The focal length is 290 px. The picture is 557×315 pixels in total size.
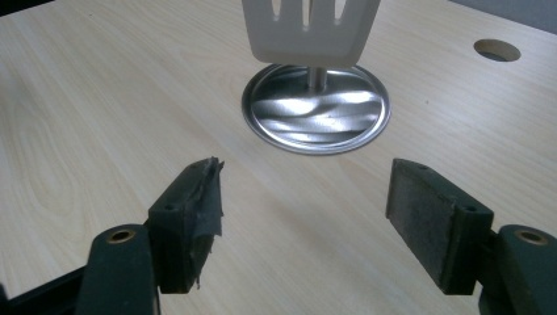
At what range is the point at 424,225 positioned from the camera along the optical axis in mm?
81

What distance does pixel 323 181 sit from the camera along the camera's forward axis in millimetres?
230

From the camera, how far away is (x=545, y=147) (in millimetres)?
241

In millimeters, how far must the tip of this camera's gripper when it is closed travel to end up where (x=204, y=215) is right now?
44

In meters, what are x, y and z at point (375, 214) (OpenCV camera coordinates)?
(0.072, 0.042, 0.211)

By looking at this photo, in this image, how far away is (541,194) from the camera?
0.215 meters

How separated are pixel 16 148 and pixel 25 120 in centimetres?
4.0

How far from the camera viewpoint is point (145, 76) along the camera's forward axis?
1.060ft

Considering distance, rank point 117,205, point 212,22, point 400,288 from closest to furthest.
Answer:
point 400,288, point 117,205, point 212,22

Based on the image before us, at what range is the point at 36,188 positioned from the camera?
23.8 cm

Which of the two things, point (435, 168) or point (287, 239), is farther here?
point (435, 168)

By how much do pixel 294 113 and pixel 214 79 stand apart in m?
0.109

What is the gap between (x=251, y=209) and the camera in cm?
21.8

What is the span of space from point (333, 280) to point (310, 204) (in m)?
0.057

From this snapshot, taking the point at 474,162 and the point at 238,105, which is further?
the point at 238,105

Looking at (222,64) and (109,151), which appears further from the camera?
(222,64)

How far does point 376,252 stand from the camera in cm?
19.4

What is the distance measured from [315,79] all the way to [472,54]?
19.8cm

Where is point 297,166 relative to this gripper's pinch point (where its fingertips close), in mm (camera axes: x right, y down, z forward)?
(8, 1, 128)

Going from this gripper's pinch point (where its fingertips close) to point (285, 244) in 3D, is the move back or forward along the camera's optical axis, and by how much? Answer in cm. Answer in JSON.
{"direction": "forward", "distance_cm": 8.8}

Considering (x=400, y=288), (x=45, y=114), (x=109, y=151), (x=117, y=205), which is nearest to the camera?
(x=400, y=288)

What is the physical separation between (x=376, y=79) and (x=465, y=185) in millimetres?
131

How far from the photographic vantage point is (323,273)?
18.7 cm

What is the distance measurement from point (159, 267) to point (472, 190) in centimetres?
23.3

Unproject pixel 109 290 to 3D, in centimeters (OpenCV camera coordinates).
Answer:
(-3.0, 2.4, 5.0)

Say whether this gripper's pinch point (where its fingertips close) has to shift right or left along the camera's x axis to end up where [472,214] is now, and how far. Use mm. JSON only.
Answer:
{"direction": "right", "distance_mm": 37}

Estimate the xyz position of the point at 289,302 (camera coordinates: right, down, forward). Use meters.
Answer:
(0.007, 0.091, 0.178)
